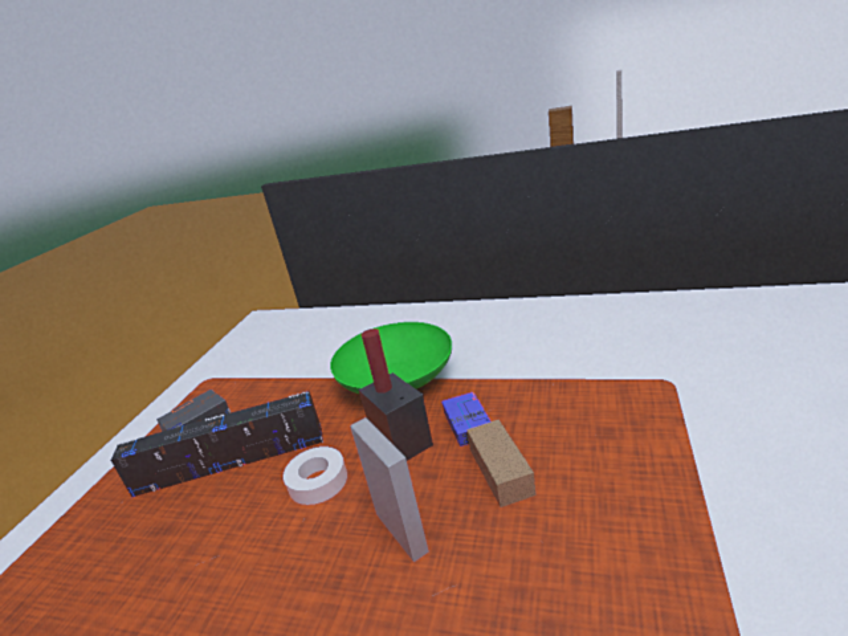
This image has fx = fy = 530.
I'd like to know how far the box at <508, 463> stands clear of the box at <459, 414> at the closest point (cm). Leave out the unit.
1.0
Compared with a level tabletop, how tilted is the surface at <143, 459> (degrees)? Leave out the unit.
89
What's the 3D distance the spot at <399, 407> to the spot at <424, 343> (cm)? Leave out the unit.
20.7
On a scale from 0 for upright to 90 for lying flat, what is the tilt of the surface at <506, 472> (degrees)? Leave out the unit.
89
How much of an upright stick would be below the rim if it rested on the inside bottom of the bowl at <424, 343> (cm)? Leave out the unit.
3.9
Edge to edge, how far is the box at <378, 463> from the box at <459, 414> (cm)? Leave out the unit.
9.9
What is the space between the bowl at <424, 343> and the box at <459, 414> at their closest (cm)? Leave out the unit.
3.2
